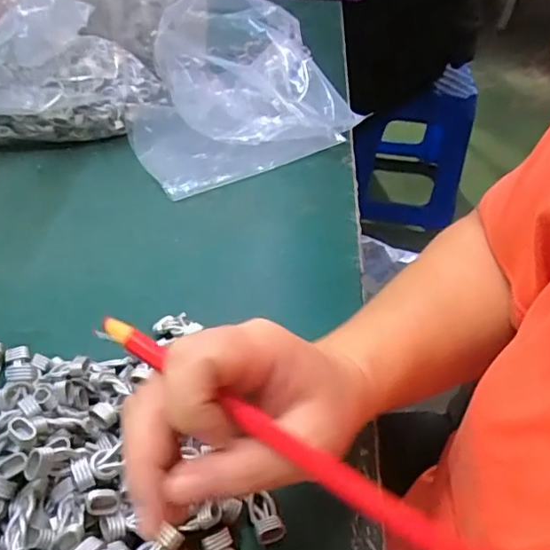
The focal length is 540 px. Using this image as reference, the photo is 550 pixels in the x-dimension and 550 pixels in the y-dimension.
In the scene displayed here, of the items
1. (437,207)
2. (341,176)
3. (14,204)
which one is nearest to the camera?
(14,204)

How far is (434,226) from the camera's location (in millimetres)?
1492

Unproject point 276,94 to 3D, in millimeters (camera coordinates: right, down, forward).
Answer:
(1, -182, 539)

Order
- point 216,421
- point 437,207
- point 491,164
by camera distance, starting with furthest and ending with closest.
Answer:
point 491,164 > point 437,207 > point 216,421

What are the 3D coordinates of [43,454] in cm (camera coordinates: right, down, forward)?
(-11.2, 8.7, 25.9)

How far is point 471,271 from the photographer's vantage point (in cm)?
31.2

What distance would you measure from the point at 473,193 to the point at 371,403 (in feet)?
5.987

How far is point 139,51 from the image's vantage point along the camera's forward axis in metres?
0.613

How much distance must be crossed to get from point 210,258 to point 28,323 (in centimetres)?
14.5

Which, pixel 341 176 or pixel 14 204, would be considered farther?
pixel 341 176

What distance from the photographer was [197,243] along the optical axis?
0.450 meters

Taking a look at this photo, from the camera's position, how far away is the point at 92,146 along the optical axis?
54.3cm

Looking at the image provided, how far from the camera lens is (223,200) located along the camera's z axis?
49.1 cm

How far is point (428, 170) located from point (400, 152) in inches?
4.55

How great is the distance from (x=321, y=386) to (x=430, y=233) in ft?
4.402

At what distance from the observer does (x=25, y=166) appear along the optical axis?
0.517 m

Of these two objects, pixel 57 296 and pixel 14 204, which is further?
pixel 14 204

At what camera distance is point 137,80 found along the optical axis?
566mm

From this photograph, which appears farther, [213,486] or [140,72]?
[140,72]

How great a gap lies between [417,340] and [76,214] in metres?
0.313

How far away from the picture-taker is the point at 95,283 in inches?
16.17

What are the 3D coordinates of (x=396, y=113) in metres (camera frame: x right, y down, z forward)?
(0.280, -0.372, 1.232)

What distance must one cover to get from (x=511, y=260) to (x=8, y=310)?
0.336 m
